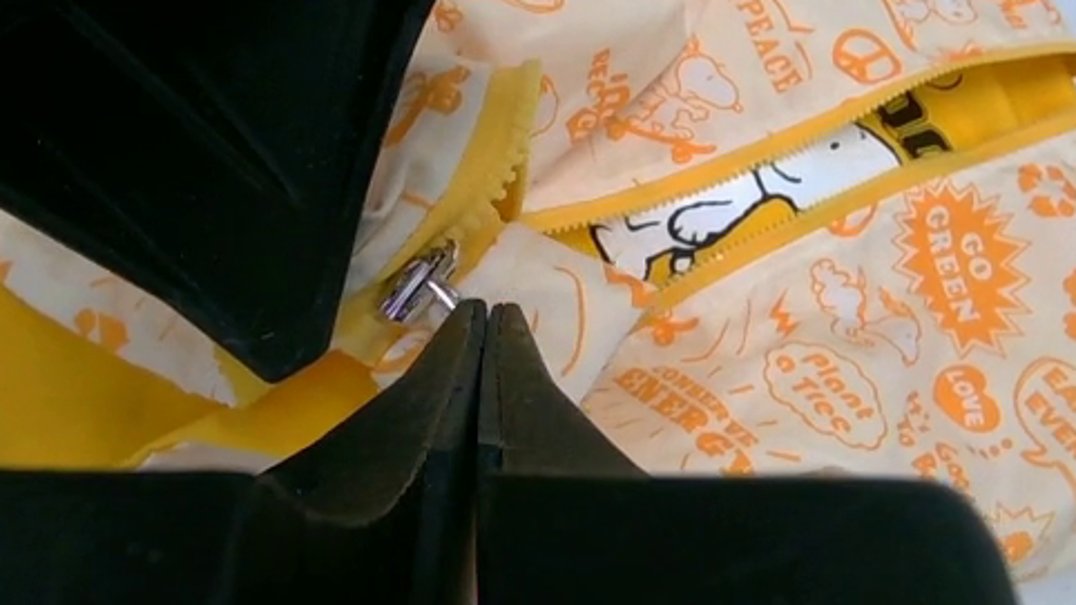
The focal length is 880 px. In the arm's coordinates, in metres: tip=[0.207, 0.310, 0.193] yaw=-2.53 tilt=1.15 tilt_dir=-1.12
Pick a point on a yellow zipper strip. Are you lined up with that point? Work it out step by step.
Yellow zipper strip: pixel (907, 177)
Where the gripper would land, going straight down: (348, 380)
Gap right in the picture: about 0.227 m
Gap up in the picture: about 0.089 m
Picture right, in the arm's axes = (cos(yaw), sin(yaw)) = (cos(-2.53), sin(-2.53)) = (-0.819, -0.574)
Picture up, in the arm's axes = (-sin(yaw), cos(yaw)) = (0.574, -0.819)
Move = gap right * picture right + gap up * picture up = 0.227 * (-0.819, -0.574) + 0.089 * (0.574, -0.819) = (-0.135, -0.203) m
Goal = tip + move = (0.207, 0.310) + (-0.135, -0.203) = (0.072, 0.107) m
Distance to move = sqrt((-0.135)^2 + (-0.203)^2) = 0.244 m
Lined up (within 0.02 m)? 0.244 >= 0.02, so no
